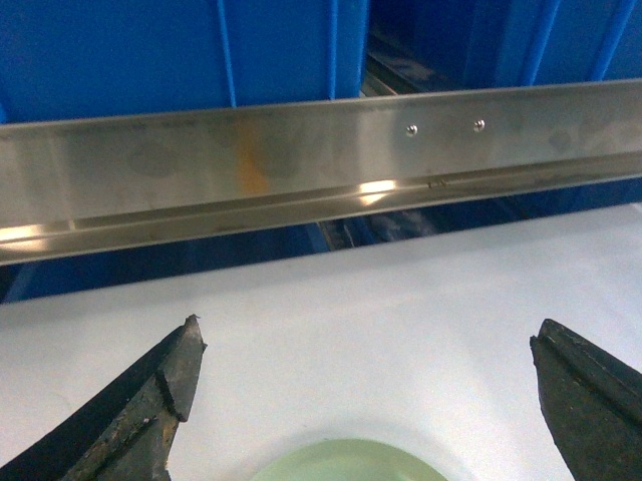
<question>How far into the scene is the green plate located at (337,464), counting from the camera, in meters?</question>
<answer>0.274</answer>
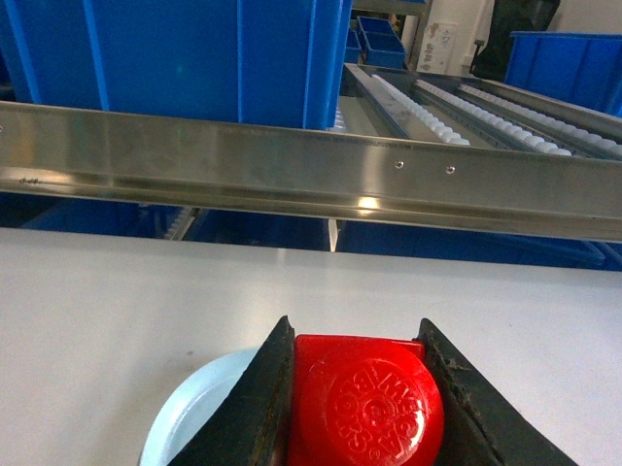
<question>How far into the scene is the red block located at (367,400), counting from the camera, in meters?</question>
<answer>0.070</answer>
